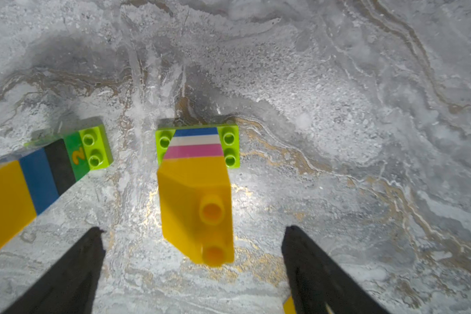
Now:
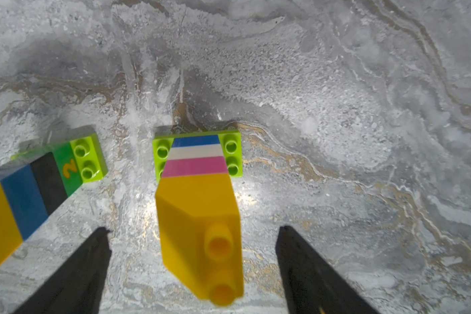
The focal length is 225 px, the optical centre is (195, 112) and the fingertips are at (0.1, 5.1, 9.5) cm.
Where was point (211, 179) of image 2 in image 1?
[207, 160]
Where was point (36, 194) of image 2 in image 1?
[48, 175]
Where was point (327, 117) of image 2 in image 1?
[321, 113]
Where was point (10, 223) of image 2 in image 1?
[26, 197]
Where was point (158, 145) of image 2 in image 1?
[160, 136]
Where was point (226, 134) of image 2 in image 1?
[225, 127]
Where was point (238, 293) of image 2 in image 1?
[228, 257]
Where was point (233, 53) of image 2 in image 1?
[232, 51]
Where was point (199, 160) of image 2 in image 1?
[198, 146]
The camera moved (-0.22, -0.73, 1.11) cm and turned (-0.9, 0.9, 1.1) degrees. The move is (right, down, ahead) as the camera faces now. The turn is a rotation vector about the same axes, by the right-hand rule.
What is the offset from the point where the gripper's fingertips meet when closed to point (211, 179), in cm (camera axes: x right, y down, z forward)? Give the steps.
Match in image 1: (207, 160)
Lens distortion: small
Without the rotation = (207, 160) rotated by (0.9, -0.9, -1.1) degrees = (204, 156)
Shift in y = 156 - 179 = -23 px
Pixels from centre = 156 - 112 = 44 px
Depth = (focal length · move down - pixels from centre · move ahead) / shift = (225 · (-0.73) - 44 · 1.11) / (-23) = (-164.25 - 48.84) / (-23) = -213.09 / (-23) = 9.3 cm
Right of the camera ≈ 0.6 cm
Down from the camera ≈ 2.6 cm
Offset = (right, down, depth) - fingertips = (0.6, 2.6, 9.3) - (0.1, 5.1, 9.5) = (0.5, -2.5, -0.2) cm
If I closed now, would that point be between the fingertips? no
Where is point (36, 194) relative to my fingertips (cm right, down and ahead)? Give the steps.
Match in image 1: (48, 175)
Lens distortion: small
Without the rotation = (48, 175) rotated by (0.9, -0.9, -1.1) degrees = (45, 175)
Shift in y = 175 - 194 = -19 px
Pixels from centre = 175 - 112 = 63 px
Depth = (focal length · move down - pixels from centre · move ahead) / shift = (225 · (-0.73) - 63 · 1.11) / (-19) = (-164.25 - 69.93) / (-19) = -234.18 / (-19) = 12.3 cm
Right of the camera ≈ -8.7 cm
Down from the camera ≈ 4.2 cm
Offset = (right, down, depth) - fingertips = (-8.7, 4.2, 12.3) - (0.1, 5.1, 9.5) = (-8.8, -0.9, 2.8) cm
If I closed now, would that point be between the fingertips? no
